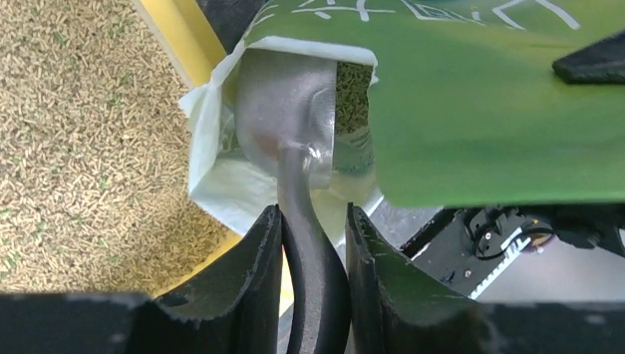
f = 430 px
**Question:** What's nearer the camera in this picture, point (69,132) or point (272,229)?
A. point (272,229)
B. point (69,132)
**Answer:** A

**Question:** What is the depth value of point (35,197)?
A. 20.2 cm
B. 31.3 cm
**Answer:** B

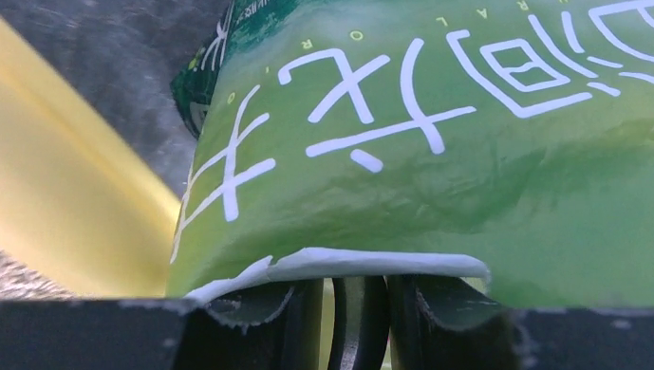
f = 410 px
**Question:** What's nearer the camera in this picture, point (252,102) or point (148,98)?
A. point (148,98)
B. point (252,102)
**Answer:** B

**Question:** What is the depth value of point (440,209)?
A. 4.9 cm
B. 2.7 cm
C. 8.9 cm
D. 1.5 cm
**Answer:** C

